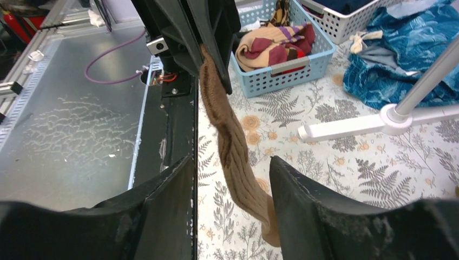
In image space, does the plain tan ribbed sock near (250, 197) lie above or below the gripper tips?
below

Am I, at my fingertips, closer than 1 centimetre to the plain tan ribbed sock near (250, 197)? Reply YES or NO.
NO

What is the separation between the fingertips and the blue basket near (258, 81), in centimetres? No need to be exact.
~38 centimetres

